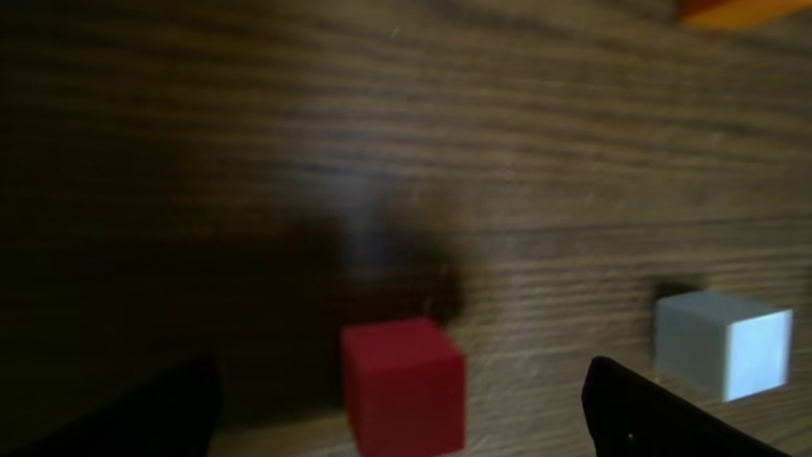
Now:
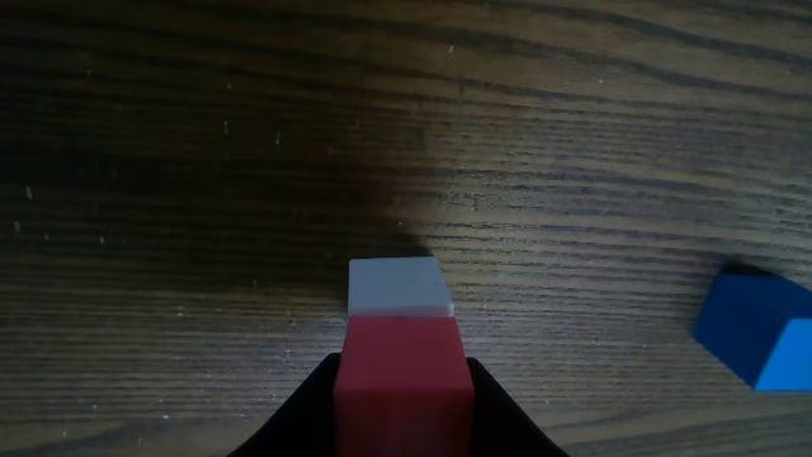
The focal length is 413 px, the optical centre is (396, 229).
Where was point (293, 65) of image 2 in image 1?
[633, 151]
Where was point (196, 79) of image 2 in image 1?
[574, 165]
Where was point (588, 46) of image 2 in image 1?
[790, 127]
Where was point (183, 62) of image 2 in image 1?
[567, 154]
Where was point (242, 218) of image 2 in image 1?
[592, 274]
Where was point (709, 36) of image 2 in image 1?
out of view
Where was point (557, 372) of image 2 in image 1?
[790, 383]
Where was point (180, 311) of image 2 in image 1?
[537, 369]
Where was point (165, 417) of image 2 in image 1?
out of view
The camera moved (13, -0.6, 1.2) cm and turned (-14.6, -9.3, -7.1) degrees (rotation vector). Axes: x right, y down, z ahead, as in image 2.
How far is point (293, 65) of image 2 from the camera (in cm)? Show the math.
Same point in image 1: (633, 151)
Lens distortion: small
Corrected for the turn = (633, 151) rotated by (14.6, 9.3, 7.1) degrees = (775, 58)
Parallax in x = 775 − 293 = 482 px
Pixels from centre = 775 − 396 = 379 px
Depth = (focal length × move right − pixels from centre × move ahead) / parallax = (413 × 13 − 379 × 1.2) / 482 = (5369 − 454.8) / 482 = 4914.2 / 482 = 10.2 cm
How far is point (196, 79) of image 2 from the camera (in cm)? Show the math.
Same point in image 1: (574, 165)
Lens distortion: small
Corrected for the turn = (574, 165) rotated by (14.6, 9.3, 7.1) degrees = (693, 70)
Parallax in x = 693 − 196 = 497 px
Pixels from centre = 693 − 396 = 297 px
Depth = (focal length × move right − pixels from centre × move ahead) / parallax = (413 × 13 − 297 × 1.2) / 497 = (5369 − 356.4) / 497 = 5012.6 / 497 = 10.1 cm
